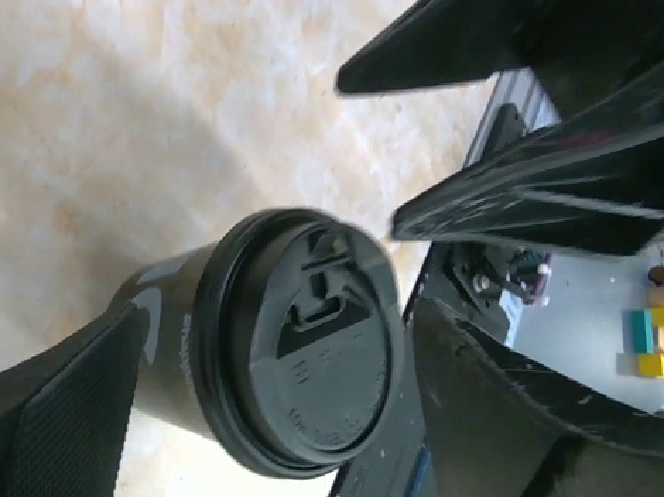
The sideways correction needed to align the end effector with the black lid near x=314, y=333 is 1.2 cm to the right.
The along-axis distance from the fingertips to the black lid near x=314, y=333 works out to 2.0 cm.
